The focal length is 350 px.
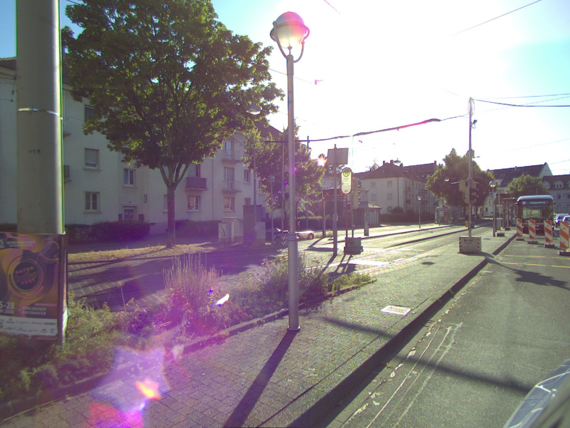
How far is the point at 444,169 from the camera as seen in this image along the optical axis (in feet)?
246

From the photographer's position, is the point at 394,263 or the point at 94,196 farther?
the point at 94,196

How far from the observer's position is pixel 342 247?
59.1ft

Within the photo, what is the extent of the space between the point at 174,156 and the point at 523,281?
13597 mm

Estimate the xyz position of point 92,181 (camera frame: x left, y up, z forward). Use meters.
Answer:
(13.38, 2.18, 23.67)

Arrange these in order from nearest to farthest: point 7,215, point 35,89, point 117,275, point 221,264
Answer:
point 35,89
point 117,275
point 221,264
point 7,215

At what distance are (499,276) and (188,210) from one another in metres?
25.9

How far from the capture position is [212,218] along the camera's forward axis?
33122 mm

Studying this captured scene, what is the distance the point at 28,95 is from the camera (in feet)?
9.77

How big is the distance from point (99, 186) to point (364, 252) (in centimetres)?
1899

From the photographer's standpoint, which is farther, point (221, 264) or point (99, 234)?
point (99, 234)

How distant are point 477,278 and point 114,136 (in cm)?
1474

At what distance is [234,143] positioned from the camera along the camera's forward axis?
35.7 meters

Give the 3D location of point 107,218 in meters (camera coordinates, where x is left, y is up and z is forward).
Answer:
(12.74, -0.33, 24.57)

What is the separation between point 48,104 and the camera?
3.05m

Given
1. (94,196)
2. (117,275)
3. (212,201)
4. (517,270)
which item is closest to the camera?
(117,275)

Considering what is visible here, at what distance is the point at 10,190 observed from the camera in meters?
19.7

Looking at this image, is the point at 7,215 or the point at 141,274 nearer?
the point at 141,274

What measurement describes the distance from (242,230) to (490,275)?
42.5 ft

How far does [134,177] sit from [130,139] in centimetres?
1328

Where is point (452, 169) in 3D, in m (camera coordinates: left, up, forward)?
(-33.60, 8.51, 73.40)

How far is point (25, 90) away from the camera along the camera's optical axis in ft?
9.71

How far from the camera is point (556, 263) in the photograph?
442 inches
